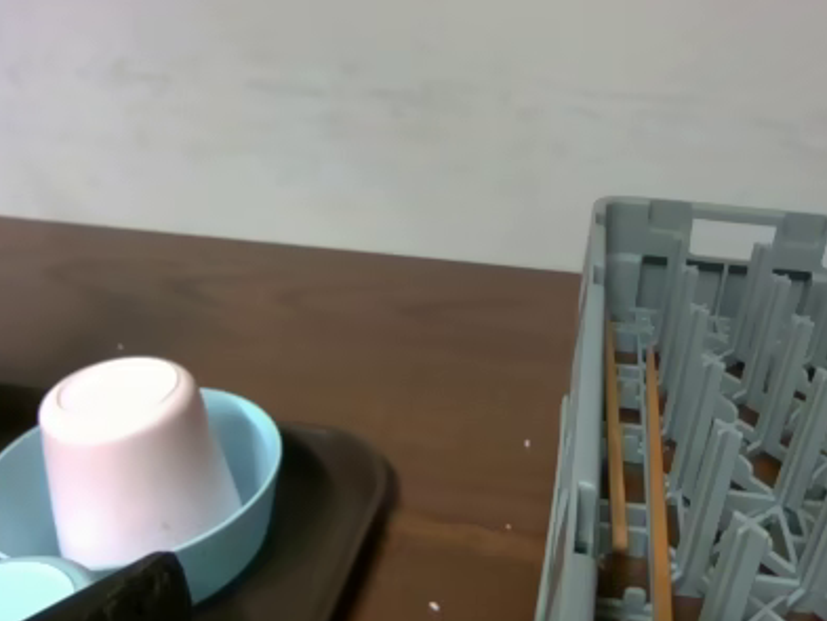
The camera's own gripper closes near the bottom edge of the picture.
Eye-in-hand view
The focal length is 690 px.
Relative to the gripper, the small pale-blue bowl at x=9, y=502 is on the left.
The left/right displacement of the white cup relative to the tool tip is 136 mm to the left.
The forward distance from the fingertips along the tool axis to the small pale-blue bowl is 154 mm.
Along the gripper's pointing direction, the white cup lies ahead of the fingertips by 139 mm.
